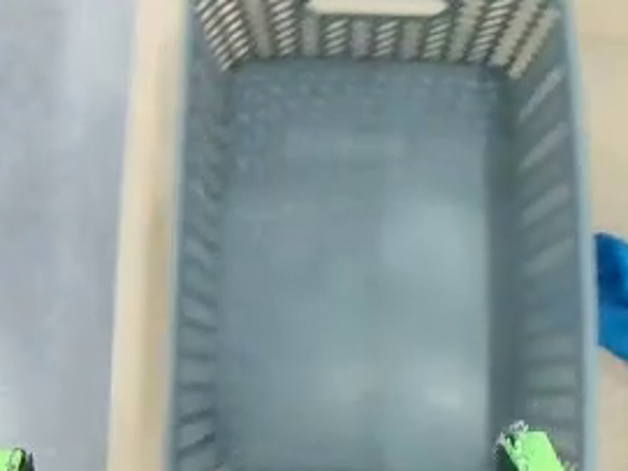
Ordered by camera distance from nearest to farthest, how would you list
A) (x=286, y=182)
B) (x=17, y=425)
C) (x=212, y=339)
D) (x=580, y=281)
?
1. (x=580, y=281)
2. (x=212, y=339)
3. (x=286, y=182)
4. (x=17, y=425)

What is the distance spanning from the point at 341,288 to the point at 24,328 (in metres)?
1.01

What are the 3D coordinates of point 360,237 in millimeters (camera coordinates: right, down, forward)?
(30, 2, 553)

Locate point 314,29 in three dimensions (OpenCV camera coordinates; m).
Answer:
(0.000, -0.133, 0.533)

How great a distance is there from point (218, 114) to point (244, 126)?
0.04 m

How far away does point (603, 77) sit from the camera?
1.891 feet

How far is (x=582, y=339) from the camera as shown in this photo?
424 mm

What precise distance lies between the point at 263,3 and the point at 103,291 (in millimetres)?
1008

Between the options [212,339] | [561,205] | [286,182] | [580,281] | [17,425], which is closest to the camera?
[580,281]

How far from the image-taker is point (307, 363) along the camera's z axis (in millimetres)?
539

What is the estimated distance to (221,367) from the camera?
1.760 ft

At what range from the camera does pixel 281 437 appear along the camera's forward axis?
531 mm

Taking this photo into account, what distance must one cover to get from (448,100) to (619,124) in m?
0.13

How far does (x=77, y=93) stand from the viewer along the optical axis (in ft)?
4.88

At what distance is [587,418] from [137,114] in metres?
0.36

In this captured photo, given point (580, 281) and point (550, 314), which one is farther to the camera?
point (550, 314)

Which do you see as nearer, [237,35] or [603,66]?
[237,35]

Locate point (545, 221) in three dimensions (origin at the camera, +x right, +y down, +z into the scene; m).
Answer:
(0.140, -0.008, 0.497)

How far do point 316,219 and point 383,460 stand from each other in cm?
16.4

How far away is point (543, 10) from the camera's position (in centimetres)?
48.1

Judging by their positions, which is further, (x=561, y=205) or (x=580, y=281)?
(x=561, y=205)

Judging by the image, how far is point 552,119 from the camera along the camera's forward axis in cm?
48.1

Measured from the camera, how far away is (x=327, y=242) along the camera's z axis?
0.55 meters
